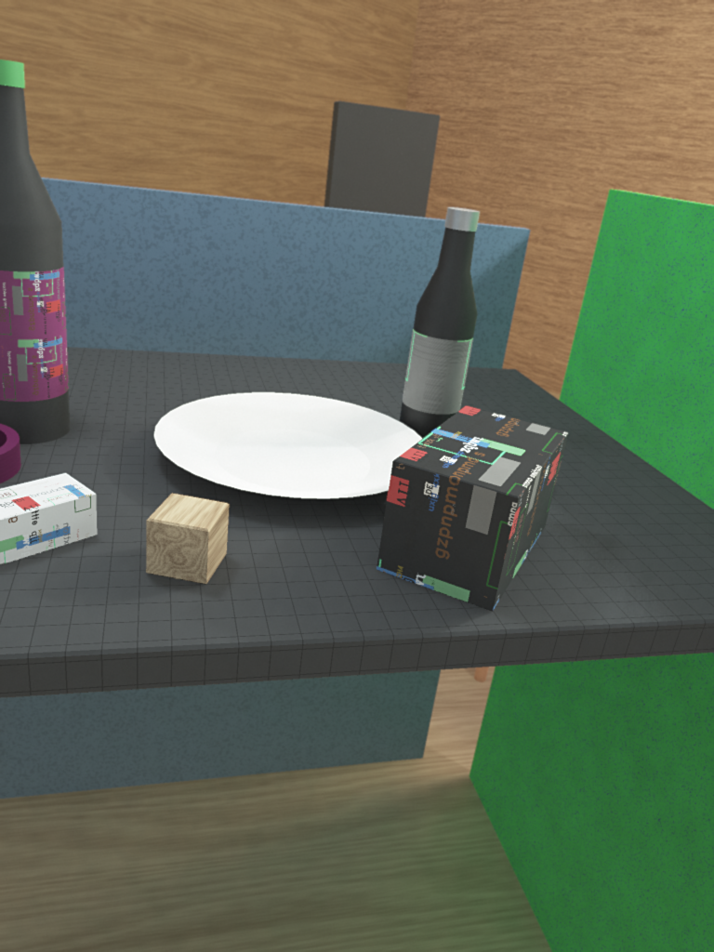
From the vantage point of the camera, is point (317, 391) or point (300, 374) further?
point (300, 374)

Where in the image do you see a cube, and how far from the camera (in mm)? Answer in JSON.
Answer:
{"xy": [187, 538], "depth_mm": 482}

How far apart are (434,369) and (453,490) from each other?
10.42 inches

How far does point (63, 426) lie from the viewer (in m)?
0.68

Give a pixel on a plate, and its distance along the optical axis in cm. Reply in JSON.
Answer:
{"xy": [285, 444], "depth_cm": 72.1}

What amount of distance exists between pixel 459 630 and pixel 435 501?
0.279 ft

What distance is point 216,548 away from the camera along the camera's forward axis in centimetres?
50.2

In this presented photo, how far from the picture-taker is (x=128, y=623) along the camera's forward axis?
44.7 cm

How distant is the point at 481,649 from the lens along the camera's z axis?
48.8 centimetres

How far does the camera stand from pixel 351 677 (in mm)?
1368

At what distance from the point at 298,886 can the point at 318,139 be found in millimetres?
3444

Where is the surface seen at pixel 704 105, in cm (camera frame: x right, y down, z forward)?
(151.2, -161.3, 326.3)

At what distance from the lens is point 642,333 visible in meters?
0.96

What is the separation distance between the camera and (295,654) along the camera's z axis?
1.490 ft

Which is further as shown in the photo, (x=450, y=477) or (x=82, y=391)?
(x=82, y=391)

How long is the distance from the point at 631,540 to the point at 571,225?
349.1 centimetres

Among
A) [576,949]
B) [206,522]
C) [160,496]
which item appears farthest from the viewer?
[576,949]

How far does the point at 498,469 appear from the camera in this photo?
0.51 meters

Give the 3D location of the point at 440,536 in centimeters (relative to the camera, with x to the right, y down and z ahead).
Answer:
(5.6, 4.1, 50.5)
